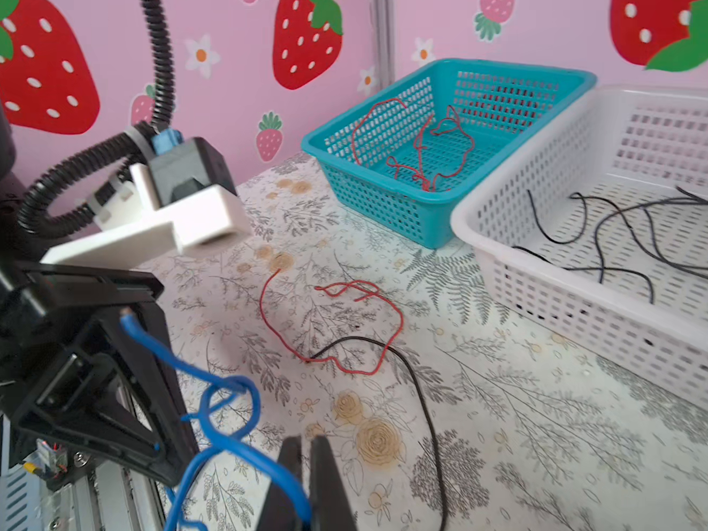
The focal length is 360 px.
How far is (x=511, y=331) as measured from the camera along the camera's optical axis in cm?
39.2

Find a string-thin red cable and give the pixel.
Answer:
(346, 370)

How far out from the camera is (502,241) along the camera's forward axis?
1.387 ft

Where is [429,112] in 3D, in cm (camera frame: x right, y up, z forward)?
(13.4, 26.7, 68.2)

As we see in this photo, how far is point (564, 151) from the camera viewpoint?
1.560ft

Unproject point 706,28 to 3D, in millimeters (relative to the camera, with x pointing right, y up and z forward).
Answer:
(412, 264, 477)

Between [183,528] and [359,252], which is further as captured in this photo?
[359,252]

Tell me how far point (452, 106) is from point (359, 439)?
20.97 inches

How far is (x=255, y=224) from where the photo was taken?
0.572 metres

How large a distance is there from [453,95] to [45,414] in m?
0.712

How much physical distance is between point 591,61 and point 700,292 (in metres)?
0.357

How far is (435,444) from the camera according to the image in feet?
1.053

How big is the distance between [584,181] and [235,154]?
1.934 ft

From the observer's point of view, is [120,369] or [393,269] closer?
[120,369]

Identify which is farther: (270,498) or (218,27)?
(218,27)

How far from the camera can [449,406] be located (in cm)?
34.4

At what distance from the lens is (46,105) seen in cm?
47.1

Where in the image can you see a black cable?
[428,417]

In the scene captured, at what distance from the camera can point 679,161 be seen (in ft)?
1.590
